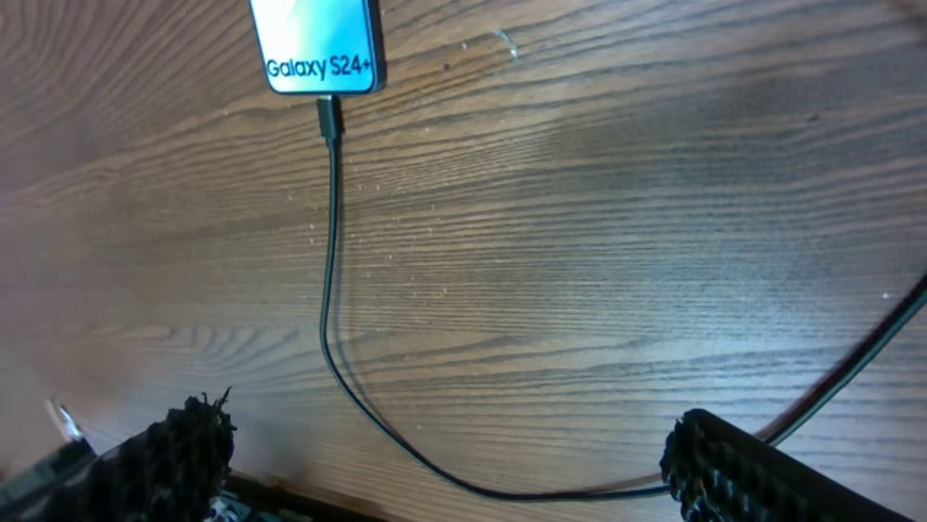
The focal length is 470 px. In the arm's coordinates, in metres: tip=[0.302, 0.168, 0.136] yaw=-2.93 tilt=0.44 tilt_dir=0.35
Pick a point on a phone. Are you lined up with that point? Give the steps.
Phone: at (320, 36)
Where the gripper would land: (600, 199)
Gap right in the picture ~ -0.143 m
Gap up in the picture ~ 0.064 m
Picture right, in the arm's axes = (cos(yaw), sin(yaw)) = (cos(-2.93), sin(-2.93)) = (-0.978, -0.210)
Picture up, in the arm's axes = (-sin(yaw), cos(yaw)) = (0.210, -0.978)
Move = gap right * picture right + gap up * picture up = -0.143 * (-0.978, -0.210) + 0.064 * (0.210, -0.978) = (0.153, -0.033) m
New position = tip + move = (0.302, 0.168) + (0.153, -0.033) = (0.455, 0.135) m
Length of the move = sqrt(0.153**2 + (-0.033)**2) = 0.157 m
Lined up (within 0.02 m)? 0.157 >= 0.02, so no
